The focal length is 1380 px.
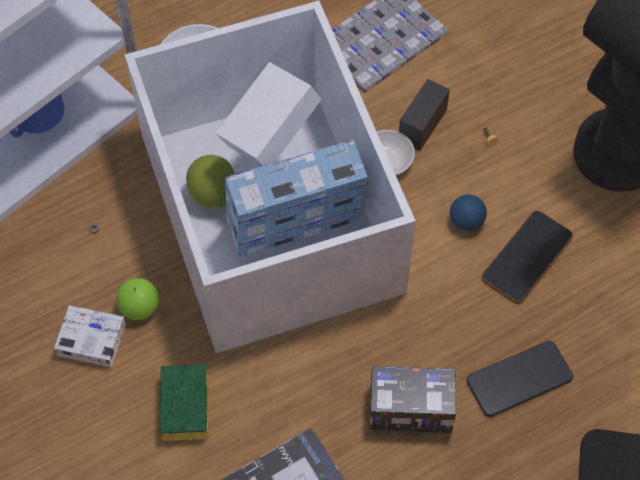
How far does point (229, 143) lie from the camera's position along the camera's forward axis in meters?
1.996

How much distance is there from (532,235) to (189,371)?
563 mm

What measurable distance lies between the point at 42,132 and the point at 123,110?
132 millimetres

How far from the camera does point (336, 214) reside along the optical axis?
6.796ft

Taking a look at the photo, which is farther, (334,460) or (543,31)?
(543,31)

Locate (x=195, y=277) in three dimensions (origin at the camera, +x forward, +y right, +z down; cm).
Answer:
(196.3, -17.6, 5.3)

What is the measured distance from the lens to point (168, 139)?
2.207 meters

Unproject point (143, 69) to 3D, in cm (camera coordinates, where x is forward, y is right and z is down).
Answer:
(204.5, -26.1, -25.2)

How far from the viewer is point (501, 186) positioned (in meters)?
2.165

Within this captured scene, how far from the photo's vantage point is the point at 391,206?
194.8 centimetres

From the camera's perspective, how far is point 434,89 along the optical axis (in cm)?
218.2

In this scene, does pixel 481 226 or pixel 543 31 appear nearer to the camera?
pixel 481 226

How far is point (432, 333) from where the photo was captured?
204.4 cm

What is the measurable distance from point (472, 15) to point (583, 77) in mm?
216

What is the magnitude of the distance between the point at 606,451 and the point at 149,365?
66.6cm

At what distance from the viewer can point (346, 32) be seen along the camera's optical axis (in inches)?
90.39

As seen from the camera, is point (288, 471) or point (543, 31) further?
point (543, 31)
